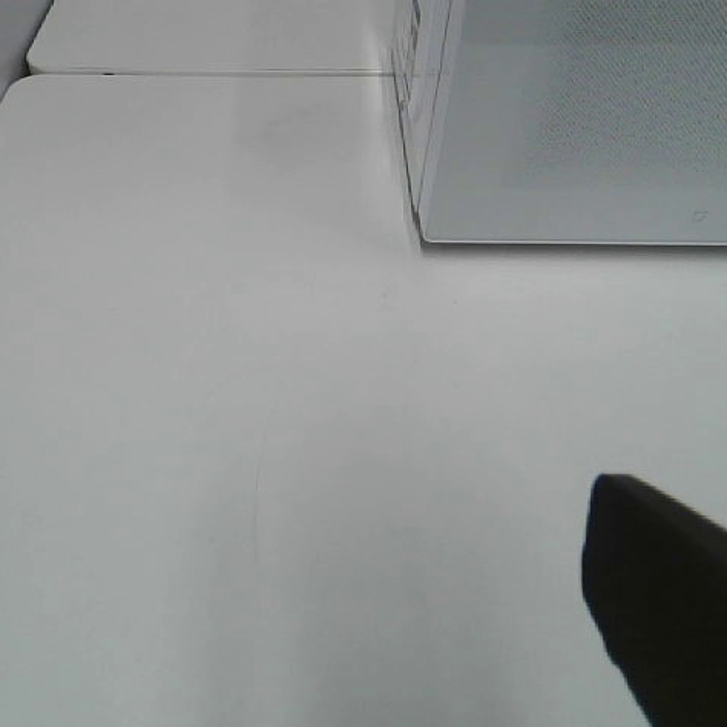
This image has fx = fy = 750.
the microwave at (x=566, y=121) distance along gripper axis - 0.365 m
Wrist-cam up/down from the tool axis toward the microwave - Up
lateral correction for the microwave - 0.178 m right
